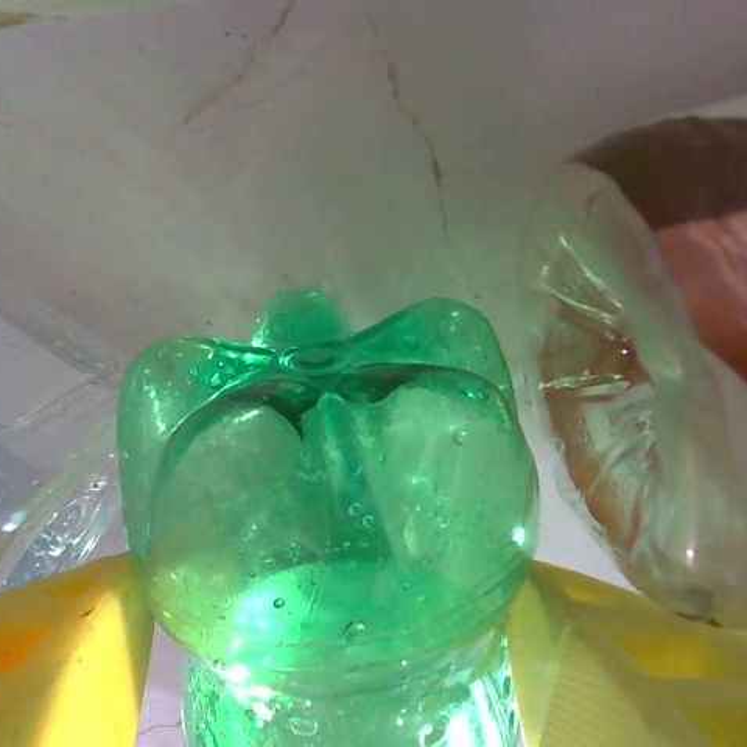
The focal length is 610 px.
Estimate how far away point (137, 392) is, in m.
0.095
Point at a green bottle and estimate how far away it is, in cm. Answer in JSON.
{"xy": [326, 483], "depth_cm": 8.1}
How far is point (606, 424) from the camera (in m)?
0.075
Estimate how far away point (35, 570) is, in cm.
15.1
